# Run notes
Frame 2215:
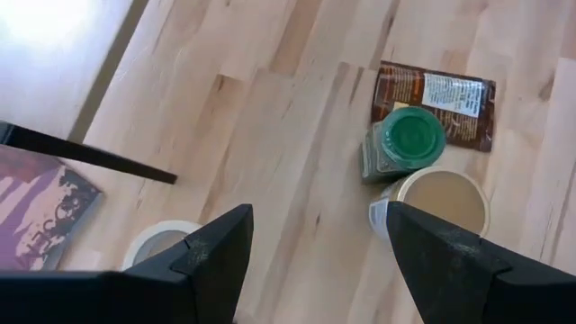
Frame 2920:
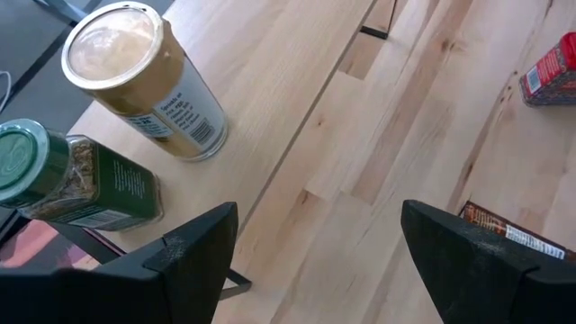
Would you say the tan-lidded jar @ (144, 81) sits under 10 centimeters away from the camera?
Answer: no
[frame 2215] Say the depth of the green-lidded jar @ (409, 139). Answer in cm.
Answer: 19.7 centimeters from the camera.
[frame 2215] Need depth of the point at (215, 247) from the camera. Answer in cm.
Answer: I'd estimate 7.0 centimeters.
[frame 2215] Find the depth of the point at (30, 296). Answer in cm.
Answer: The depth is 3.5 centimeters.
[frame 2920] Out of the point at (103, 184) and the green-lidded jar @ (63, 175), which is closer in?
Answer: The green-lidded jar @ (63, 175) is closer.
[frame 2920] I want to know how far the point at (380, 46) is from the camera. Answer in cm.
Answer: The point at (380, 46) sits about 43.6 centimeters away.
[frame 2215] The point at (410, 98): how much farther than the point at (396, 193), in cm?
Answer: Around 10.9 centimeters, I think.
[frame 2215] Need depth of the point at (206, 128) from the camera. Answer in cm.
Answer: The camera is 32.5 centimeters from the point at (206, 128).
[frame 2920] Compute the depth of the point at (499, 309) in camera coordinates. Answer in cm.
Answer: Maybe 6.3 centimeters.
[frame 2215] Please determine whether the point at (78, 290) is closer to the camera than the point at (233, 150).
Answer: yes
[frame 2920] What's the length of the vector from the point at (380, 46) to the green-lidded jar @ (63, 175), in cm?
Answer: I'd say 42.4 centimeters.
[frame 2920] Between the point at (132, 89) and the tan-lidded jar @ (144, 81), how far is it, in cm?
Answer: Roughly 0.7 centimeters.
